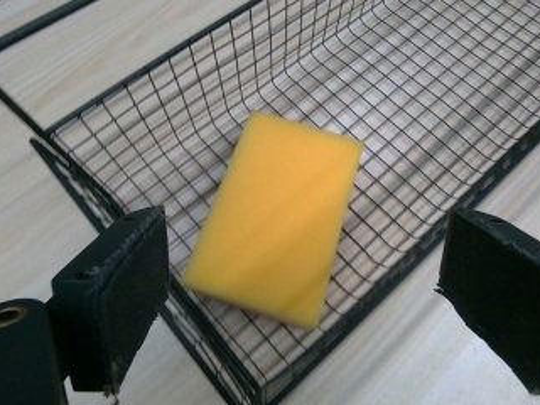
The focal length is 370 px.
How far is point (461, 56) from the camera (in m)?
0.271
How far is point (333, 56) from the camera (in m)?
0.271
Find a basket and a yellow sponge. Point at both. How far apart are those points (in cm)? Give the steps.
Basket: pixel (448, 80), depth ≈ 26.4 cm
Yellow sponge: pixel (259, 267), depth ≈ 18.0 cm
Offset across the image ≈ 18.0 cm
Depth offset = 26.4 − 18.0 = 8.4 cm
Distance = √(offset across the image² + depth offset²) = √(18.0² + 8.4²) = 19.9 cm
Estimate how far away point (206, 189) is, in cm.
23.3
